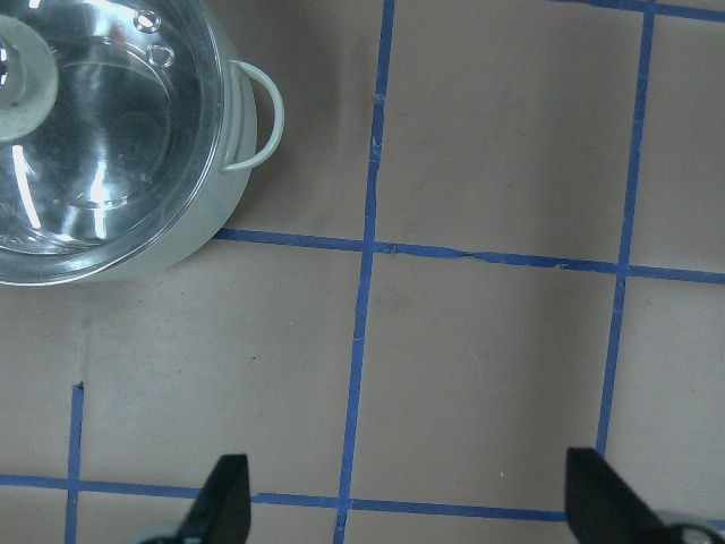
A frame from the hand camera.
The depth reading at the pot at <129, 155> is 402 mm.
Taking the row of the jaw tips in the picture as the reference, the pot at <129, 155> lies above it.
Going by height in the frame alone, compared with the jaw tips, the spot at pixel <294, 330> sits higher.
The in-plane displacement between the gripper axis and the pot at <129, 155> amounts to 194 mm to the left and 125 mm up.
